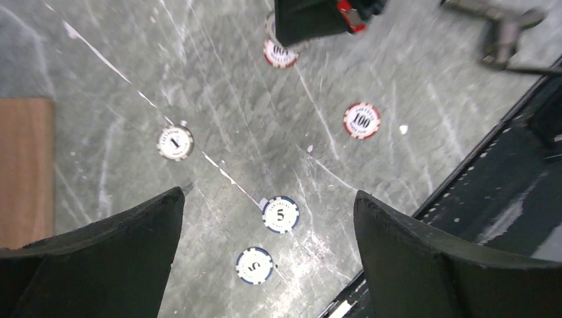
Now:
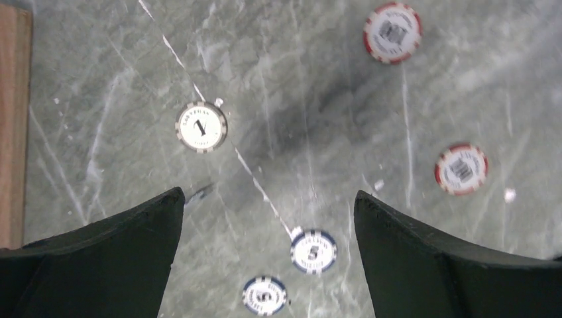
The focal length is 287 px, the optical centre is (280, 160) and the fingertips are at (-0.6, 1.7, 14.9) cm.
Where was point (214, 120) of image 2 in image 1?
[183, 135]
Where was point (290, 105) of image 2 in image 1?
[231, 111]
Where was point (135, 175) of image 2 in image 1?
[135, 193]
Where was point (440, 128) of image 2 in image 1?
[335, 97]
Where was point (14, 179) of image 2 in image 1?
[46, 218]
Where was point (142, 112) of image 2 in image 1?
[133, 144]
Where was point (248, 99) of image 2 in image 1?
[202, 115]
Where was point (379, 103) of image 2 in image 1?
[289, 93]
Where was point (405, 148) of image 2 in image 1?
[318, 117]
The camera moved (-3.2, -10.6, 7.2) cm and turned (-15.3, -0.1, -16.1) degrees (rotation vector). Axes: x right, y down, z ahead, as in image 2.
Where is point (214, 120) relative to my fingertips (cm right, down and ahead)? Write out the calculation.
Match in image 1: (183, 135)
Lens distortion: small
Corrected for the turn = (183, 135) rotated by (15.3, 0.1, 16.1) degrees = (199, 26)
Parallax in y = 26 - 120 = -94 px
Pixels from centre = 26 - 160 = -134 px
Depth = (focal length * move down - pixels from centre * move ahead) / parallax = (287 * (-10.6) - (-134) * 7.2) / (-94) = (-3042.2 - (-964.8)) / (-94) = -2077.4 / (-94) = 22.1 cm
Right of the camera = (x - centre x) * depth / focal length = (214 - 280) * 22.1 / 287 = -5.1 cm
Down from the camera = (y - centre y) * depth / focal length = (120 - 160) * 22.1 / 287 = -3.1 cm
From the fingertips = (right, down, depth) - fingertips = (-5.1, -3.1, 22.1) - (-0.6, 1.7, 14.9) = (-4.5, -4.8, 7.2) cm
If I closed now, would that point be between the fingertips? no
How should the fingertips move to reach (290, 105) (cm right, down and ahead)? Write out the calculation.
Match in image 1: (231, 111)
Lens distortion: small
Corrected for the turn = (231, 111) rotated by (15.3, 0.1, 16.1) degrees = (255, 14)
Parallax in y = 14 - 105 = -91 px
Pixels from centre = 14 - 160 = -146 px
Depth = (focal length * move down - pixels from centre * move ahead) / parallax = (287 * (-10.6) - (-146) * 7.2) / (-91) = (-3042.2 - (-1051.2)) / (-91) = -1991 / (-91) = 21.9 cm
Right of the camera = (x - centre x) * depth / focal length = (290 - 280) * 21.9 / 287 = 0.8 cm
Down from the camera = (y - centre y) * depth / focal length = (105 - 160) * 21.9 / 287 = -4.2 cm
From the fingertips = (right, down, depth) - fingertips = (0.8, -4.2, 21.9) - (-0.6, 1.7, 14.9) = (1.4, -5.9, 7.0) cm
If I closed now, would that point be between the fingertips? no
